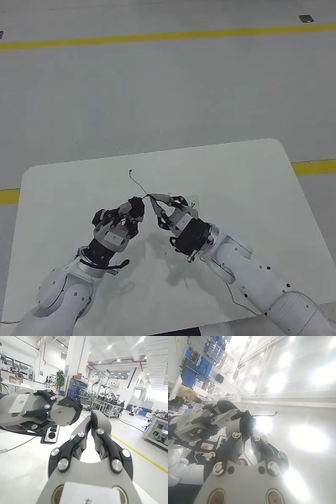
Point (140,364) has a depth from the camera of 4.38 m.
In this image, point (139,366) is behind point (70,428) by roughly 4.00 m.
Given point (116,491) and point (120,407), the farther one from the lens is point (120,407).
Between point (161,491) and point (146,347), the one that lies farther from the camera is point (146,347).
